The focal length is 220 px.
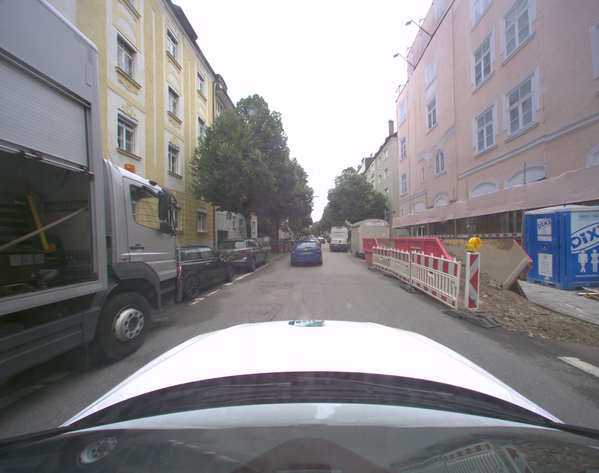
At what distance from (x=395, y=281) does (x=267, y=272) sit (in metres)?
5.49

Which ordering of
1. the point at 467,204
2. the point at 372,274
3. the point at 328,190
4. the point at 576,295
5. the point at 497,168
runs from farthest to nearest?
the point at 328,190
the point at 467,204
the point at 497,168
the point at 372,274
the point at 576,295

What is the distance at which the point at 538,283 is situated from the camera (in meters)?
6.80

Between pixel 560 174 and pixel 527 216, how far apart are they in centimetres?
261

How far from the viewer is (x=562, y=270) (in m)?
6.16

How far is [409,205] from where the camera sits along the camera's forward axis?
20.5 meters

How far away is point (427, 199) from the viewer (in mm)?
17212

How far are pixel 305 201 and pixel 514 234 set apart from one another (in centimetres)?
2118

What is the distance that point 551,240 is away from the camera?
6.41 metres

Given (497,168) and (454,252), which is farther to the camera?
(497,168)

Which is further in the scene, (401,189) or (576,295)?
(401,189)

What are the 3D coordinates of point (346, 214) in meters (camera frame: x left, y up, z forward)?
(-5.38, 2.61, 28.36)

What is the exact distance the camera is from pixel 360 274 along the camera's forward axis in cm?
922

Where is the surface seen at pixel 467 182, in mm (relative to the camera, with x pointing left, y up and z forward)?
(-9265, 2964, 12708)

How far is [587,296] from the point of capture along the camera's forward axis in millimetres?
5301

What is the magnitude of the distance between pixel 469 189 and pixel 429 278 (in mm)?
9940

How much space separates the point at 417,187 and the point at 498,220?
308 inches

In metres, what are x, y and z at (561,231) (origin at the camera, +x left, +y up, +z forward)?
(-7.06, 0.10, 6.12)

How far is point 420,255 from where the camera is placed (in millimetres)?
6104

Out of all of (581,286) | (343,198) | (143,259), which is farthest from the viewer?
(343,198)

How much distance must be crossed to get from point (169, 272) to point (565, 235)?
9776mm

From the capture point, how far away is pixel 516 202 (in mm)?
8810

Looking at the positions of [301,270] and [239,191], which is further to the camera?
[239,191]
